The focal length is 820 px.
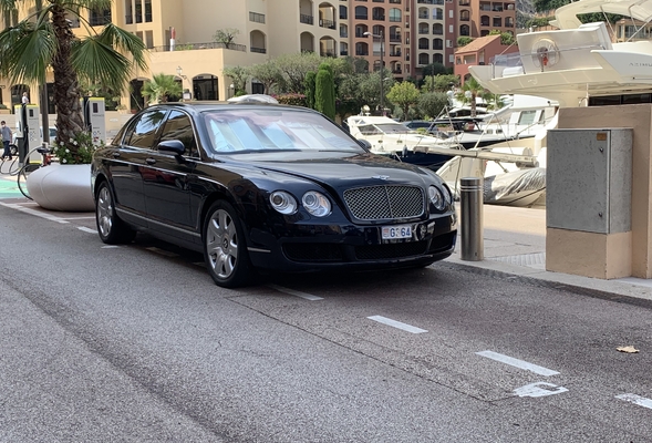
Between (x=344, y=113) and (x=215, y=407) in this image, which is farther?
(x=344, y=113)

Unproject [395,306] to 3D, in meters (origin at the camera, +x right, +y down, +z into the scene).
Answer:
(0.57, 0.69, 6.64)

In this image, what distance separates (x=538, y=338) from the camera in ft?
18.5

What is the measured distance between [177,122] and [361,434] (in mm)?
5404

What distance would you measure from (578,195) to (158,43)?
63595 mm

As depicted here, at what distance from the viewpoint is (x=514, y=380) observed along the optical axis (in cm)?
472

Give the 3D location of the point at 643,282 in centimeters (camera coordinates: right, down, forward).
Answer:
(284, 55, 729)

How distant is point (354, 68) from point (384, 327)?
7228cm

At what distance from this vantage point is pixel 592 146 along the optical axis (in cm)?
748

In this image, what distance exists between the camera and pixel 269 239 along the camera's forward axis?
6783 mm

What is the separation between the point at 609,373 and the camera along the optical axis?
4858 mm

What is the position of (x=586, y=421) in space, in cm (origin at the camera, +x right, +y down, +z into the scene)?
(130, 100, 408)

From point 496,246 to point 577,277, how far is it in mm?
2056

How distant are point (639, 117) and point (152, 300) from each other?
461cm

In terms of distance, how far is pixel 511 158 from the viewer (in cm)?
1606

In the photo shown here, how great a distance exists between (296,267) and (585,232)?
110 inches

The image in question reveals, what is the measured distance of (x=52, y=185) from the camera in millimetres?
14164

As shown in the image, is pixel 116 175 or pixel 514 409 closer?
pixel 514 409

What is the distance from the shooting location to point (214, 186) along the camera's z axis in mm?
7383

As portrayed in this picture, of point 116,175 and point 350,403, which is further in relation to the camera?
point 116,175

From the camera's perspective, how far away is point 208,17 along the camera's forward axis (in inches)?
2707

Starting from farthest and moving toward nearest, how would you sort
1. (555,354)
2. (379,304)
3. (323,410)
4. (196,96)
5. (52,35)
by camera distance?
(196,96)
(52,35)
(379,304)
(555,354)
(323,410)

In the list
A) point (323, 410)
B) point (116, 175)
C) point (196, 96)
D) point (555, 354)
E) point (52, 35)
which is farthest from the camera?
point (196, 96)
